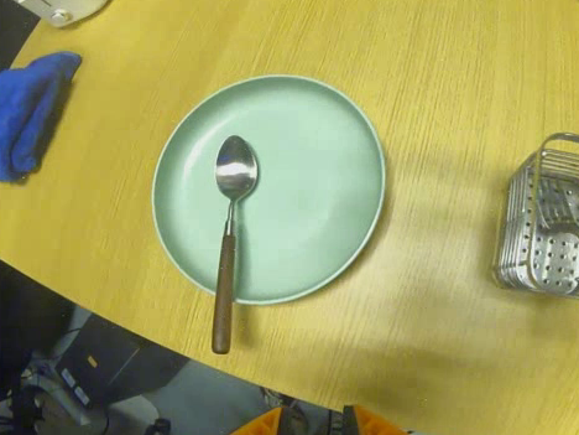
What's the range from the camera to the surface at (15, 372)? No need to be exact. Tell me briefly.
Roughly 116 cm from the viewpoint.
Along the viewing direction, how far away is the surface at (29, 405)? No need to be exact. Tell me briefly.
Roughly 121 cm from the viewpoint.
Between the surface at (4, 332) and the surface at (15, 259), which is further from where the shot was taken? Answer in a sentence.
The surface at (4, 332) is farther.
